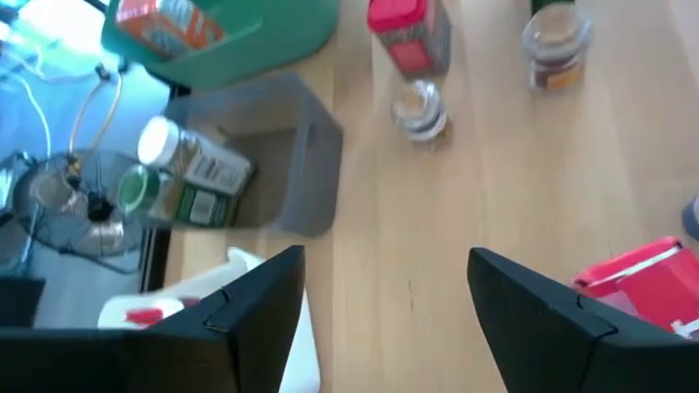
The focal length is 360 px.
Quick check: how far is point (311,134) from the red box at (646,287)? 24.2 centimetres.
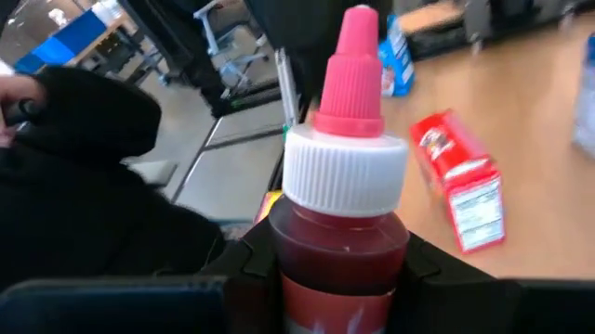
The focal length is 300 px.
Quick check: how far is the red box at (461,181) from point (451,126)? 4.8 centimetres.
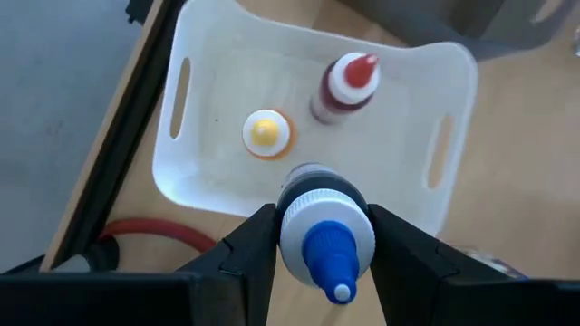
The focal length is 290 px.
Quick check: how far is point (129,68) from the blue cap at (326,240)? 25.0 centimetres.
